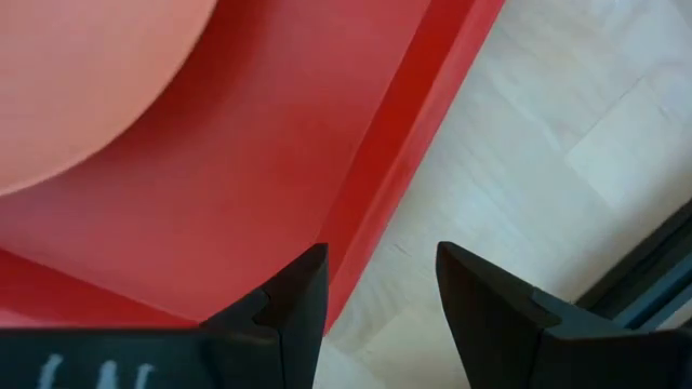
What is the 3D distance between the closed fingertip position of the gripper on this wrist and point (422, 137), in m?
0.05

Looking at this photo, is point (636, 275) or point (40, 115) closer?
point (40, 115)

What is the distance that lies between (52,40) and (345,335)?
0.579 feet

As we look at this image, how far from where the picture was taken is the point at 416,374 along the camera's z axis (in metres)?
0.18

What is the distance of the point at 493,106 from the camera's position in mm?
153

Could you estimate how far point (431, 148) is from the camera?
0.16 m

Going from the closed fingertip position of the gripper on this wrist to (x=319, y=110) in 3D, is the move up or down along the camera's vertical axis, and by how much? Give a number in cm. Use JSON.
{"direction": "up", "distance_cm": 5.5}

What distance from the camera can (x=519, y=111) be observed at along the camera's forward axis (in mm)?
154

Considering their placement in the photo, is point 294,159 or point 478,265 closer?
point 478,265

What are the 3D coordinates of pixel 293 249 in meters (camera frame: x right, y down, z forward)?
(-0.025, 0.025, 0.163)

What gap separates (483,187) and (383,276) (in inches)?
2.49

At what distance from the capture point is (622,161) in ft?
0.53

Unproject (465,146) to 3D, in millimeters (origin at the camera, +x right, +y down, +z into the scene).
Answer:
(53, -22, 156)

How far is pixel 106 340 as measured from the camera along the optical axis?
1.36 inches

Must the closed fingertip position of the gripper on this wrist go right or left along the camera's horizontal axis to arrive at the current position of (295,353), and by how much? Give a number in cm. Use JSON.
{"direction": "left", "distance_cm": 2.1}

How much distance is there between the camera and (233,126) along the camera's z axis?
0.15m

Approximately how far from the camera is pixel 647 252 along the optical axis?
0.540ft

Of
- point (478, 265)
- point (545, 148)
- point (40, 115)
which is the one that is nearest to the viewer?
point (478, 265)

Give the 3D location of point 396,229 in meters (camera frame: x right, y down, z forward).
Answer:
(0.023, 0.016, 0.165)

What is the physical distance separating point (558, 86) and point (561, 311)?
125 millimetres

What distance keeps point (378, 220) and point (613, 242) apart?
0.12 meters

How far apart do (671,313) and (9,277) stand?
303mm

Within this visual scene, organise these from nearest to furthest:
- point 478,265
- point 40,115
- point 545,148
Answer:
point 478,265
point 40,115
point 545,148

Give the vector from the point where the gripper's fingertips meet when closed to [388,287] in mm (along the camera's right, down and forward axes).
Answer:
(10, 27, 63)

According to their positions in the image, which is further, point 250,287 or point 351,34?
point 250,287

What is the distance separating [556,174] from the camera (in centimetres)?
16.1
